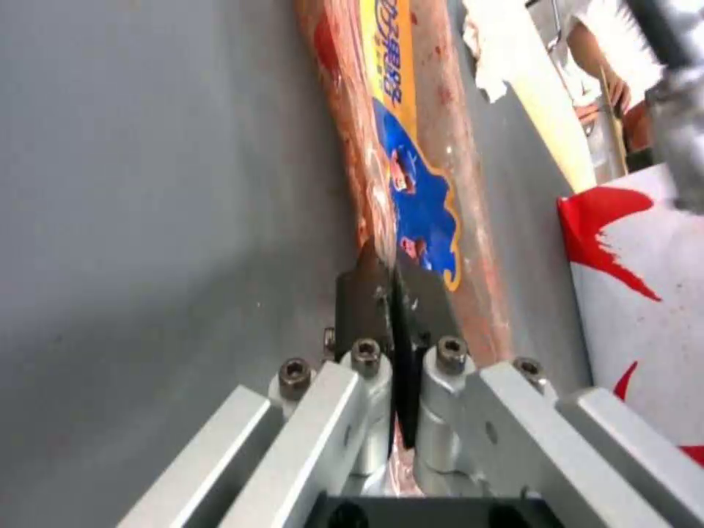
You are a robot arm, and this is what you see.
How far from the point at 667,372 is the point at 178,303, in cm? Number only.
38.0
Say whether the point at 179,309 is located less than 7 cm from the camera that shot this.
no
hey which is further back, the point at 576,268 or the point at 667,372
point at 576,268
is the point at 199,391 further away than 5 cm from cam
yes
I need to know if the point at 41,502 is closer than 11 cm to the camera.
yes
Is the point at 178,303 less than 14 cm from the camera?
yes
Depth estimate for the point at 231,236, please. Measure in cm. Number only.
11.2
